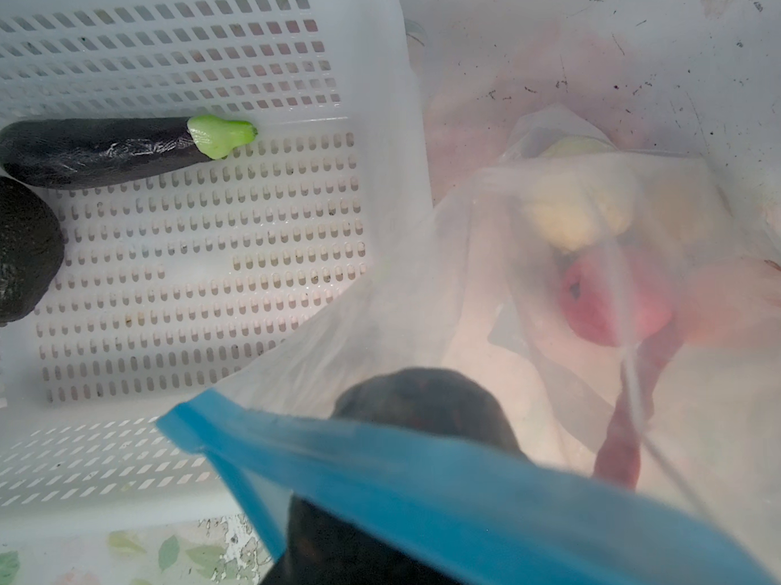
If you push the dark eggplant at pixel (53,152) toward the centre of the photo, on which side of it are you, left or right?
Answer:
left
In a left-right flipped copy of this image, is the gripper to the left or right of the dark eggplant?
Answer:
left
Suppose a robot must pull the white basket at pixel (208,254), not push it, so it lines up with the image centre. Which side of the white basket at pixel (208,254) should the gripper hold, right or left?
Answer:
right
